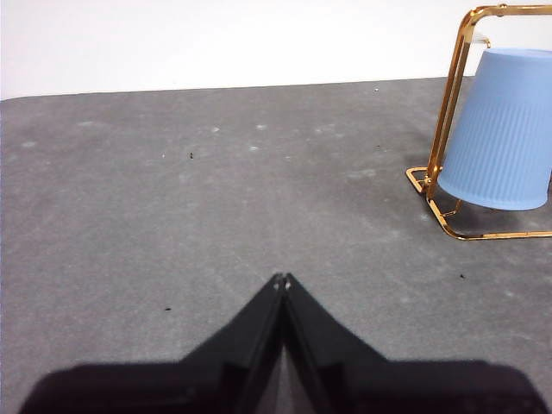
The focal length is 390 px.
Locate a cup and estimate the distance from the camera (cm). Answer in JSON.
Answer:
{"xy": [500, 129], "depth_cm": 28.1}

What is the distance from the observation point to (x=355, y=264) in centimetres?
31.2

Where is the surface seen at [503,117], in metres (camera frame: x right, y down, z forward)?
(0.156, -0.064, 0.278)

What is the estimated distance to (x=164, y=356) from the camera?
243 millimetres

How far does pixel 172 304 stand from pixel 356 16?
58.9 cm

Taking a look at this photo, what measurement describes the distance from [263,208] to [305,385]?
11.67 inches

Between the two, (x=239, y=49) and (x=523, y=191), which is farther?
(x=239, y=49)

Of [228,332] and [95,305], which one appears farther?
[95,305]

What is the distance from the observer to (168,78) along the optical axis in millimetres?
680

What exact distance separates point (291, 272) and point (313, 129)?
0.28m

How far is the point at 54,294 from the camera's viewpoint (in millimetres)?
285

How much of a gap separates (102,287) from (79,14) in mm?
516

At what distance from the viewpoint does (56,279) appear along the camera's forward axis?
298 millimetres

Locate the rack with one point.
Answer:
[448,103]

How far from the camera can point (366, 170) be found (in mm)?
442

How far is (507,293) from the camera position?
11.25 inches

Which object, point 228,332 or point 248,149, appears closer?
point 228,332

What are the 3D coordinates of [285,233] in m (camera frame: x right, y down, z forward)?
(0.002, 0.023, 0.346)

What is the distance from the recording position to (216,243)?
1.097 feet
